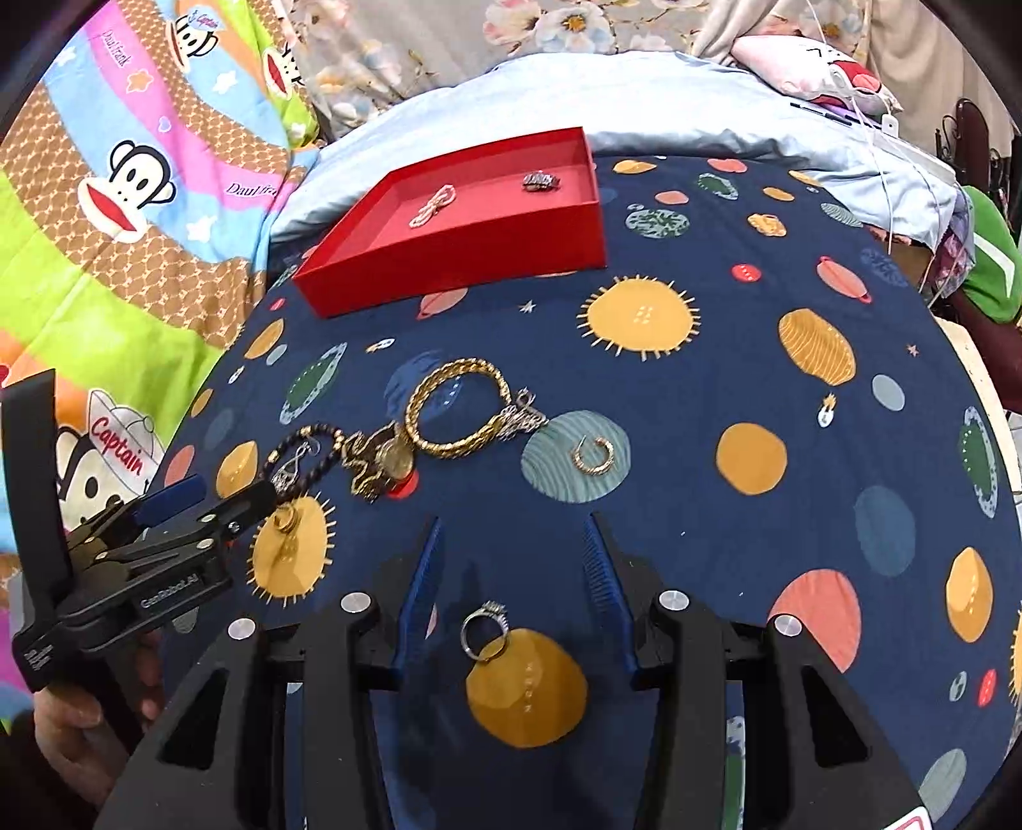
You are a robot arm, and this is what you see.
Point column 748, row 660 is 67 mm above the bed.
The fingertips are 31 mm off the bed.
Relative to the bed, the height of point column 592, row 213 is 45 mm.
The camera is 155 mm above the bed.
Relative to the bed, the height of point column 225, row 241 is 71 mm.
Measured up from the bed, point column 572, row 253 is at 17 mm.
